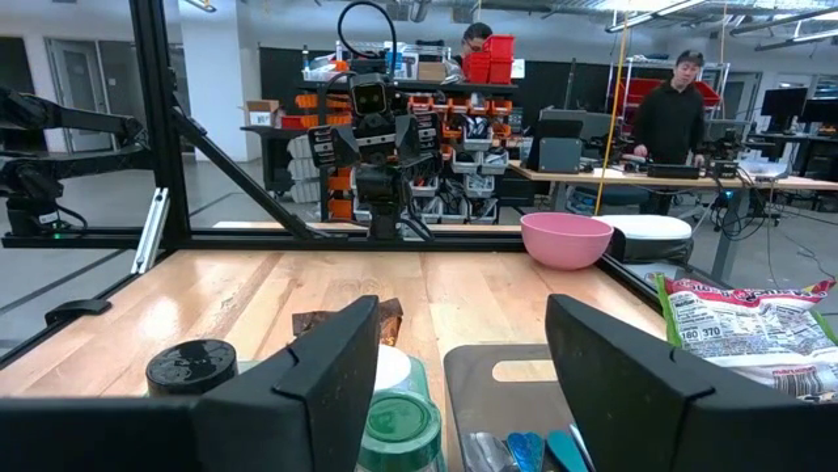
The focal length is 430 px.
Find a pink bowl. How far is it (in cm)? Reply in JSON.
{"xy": [566, 237], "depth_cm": 65.4}
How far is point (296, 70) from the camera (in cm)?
454.9
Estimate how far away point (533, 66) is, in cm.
485.4
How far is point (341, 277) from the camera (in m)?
0.648
